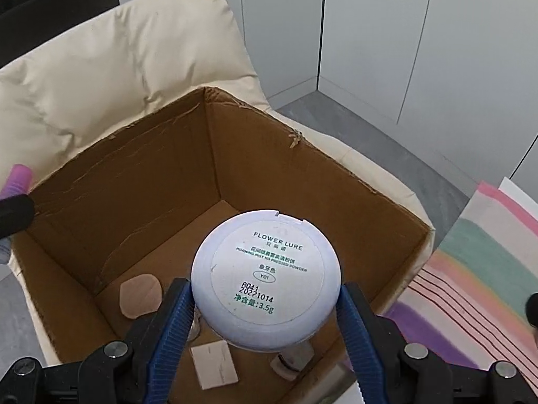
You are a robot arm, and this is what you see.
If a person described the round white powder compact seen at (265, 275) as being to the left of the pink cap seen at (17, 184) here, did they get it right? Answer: no
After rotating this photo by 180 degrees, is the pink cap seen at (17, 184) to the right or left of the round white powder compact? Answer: right
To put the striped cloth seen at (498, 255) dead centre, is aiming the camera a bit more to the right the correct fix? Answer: yes
